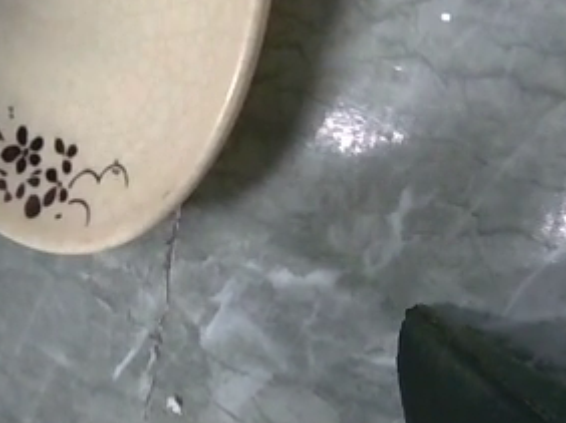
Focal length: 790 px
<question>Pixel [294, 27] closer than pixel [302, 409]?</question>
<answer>yes</answer>
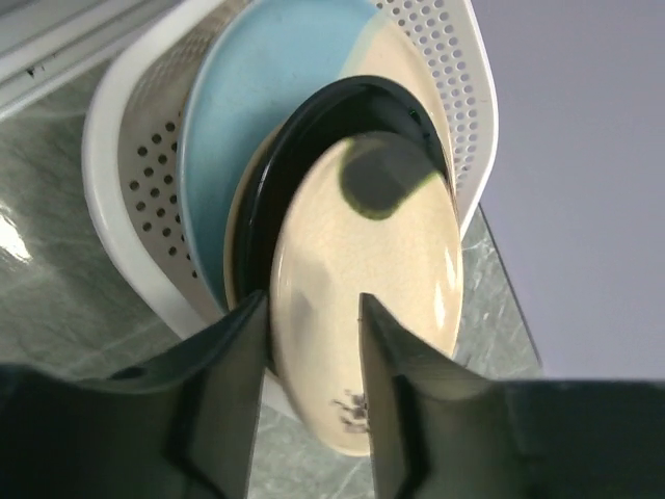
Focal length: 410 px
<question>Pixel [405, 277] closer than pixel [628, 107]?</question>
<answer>yes</answer>
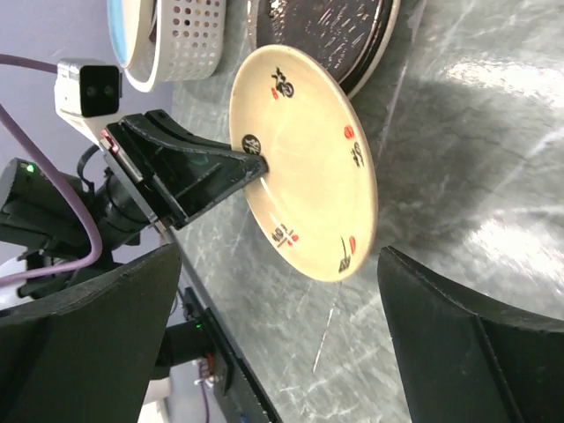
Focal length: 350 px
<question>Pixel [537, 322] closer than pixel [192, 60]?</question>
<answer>yes</answer>
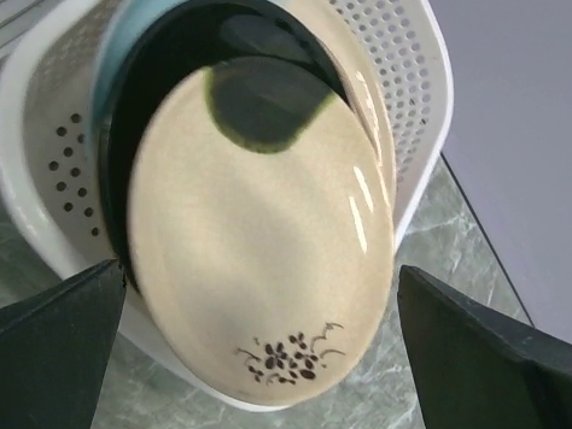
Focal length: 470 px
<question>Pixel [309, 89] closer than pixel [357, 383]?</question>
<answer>yes</answer>
